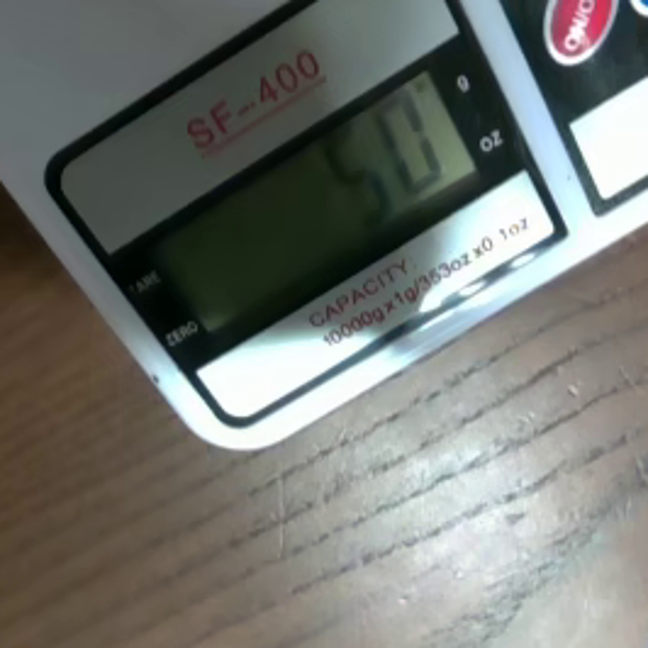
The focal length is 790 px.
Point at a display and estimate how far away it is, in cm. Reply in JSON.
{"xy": [337, 198], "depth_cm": 12.8}
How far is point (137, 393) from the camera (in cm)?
15.6
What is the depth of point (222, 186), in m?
0.126
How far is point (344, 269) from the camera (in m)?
0.133
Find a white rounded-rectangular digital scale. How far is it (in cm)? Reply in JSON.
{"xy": [330, 108], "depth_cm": 12.3}
